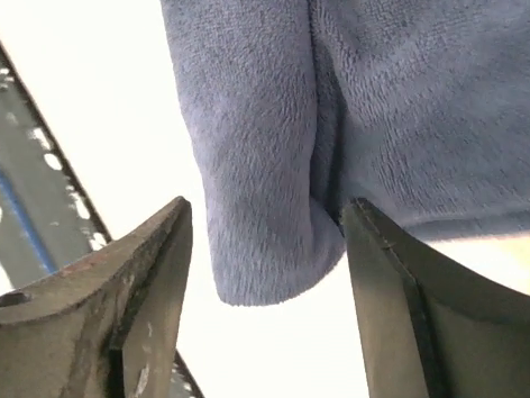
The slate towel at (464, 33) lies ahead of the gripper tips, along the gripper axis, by 3.7 cm.
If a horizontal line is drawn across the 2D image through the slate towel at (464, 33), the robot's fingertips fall below it.
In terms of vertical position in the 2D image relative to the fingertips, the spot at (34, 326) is further down.
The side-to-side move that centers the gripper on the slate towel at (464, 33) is 5.8 cm right.
